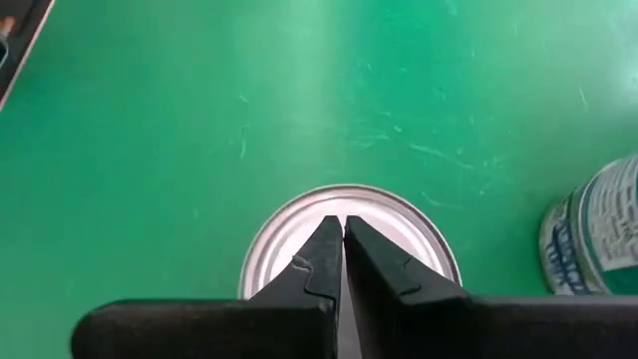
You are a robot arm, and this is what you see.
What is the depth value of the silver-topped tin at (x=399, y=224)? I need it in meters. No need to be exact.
0.13

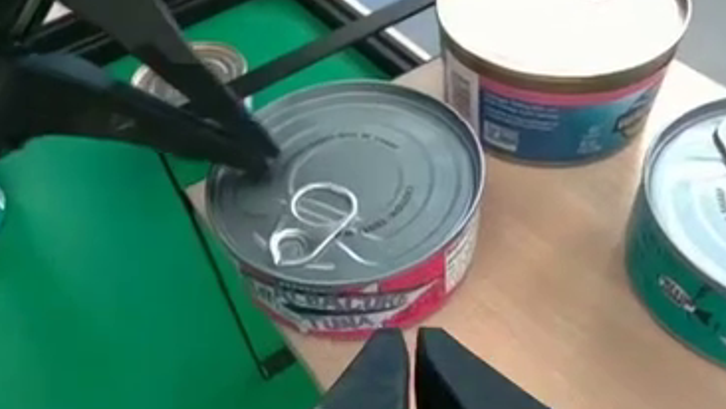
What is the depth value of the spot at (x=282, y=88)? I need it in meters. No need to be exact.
0.50

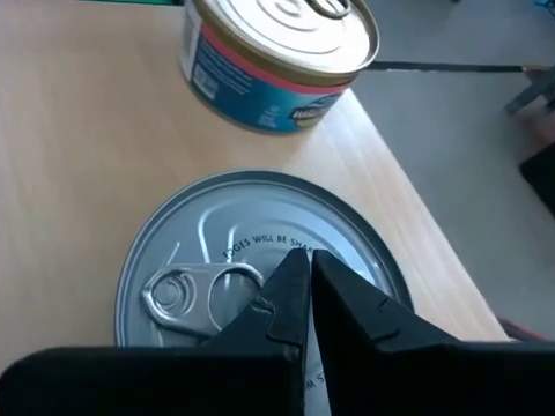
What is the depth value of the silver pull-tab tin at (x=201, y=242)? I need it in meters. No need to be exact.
0.13

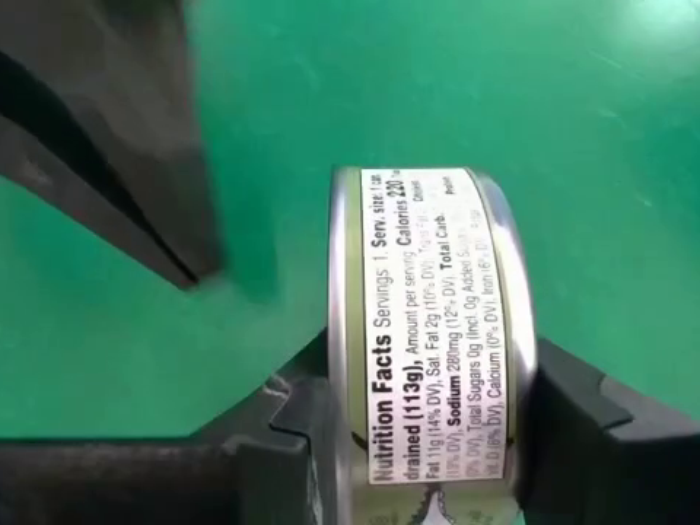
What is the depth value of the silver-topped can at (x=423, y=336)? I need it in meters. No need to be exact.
0.07

